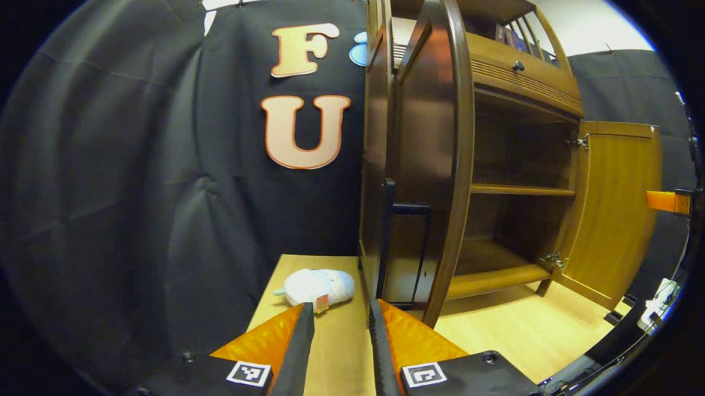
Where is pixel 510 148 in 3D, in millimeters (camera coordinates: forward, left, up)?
(770, -620, 219)

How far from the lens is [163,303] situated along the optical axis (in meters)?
0.584

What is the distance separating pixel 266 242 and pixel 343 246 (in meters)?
0.336

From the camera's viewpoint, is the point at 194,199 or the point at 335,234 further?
the point at 335,234

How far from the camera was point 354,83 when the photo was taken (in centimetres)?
85.4

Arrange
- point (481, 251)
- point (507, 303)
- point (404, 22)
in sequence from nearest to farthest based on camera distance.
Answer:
point (404, 22), point (507, 303), point (481, 251)

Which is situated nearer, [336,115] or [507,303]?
[507,303]

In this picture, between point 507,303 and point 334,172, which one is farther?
point 334,172

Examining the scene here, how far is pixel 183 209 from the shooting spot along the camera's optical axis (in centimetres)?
71.9

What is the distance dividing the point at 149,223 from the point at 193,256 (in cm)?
23.7

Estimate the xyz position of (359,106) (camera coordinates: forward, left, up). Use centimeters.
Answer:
(87.2, -3.0, 40.7)

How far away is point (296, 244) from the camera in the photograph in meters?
1.001

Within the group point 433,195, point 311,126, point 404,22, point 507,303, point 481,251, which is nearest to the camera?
point 433,195

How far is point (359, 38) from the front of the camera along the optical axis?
81.4cm

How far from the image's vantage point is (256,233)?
3.159 feet

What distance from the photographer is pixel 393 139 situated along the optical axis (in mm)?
410

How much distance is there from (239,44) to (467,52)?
1.103 meters

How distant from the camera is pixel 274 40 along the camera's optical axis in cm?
78.9

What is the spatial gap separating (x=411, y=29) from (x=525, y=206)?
716 mm

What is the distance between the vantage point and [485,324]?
46.3cm

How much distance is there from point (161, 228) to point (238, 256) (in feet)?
1.276

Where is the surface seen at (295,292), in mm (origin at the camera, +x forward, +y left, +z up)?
(535, 139, -266)

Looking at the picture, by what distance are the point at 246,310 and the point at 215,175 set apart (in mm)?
723
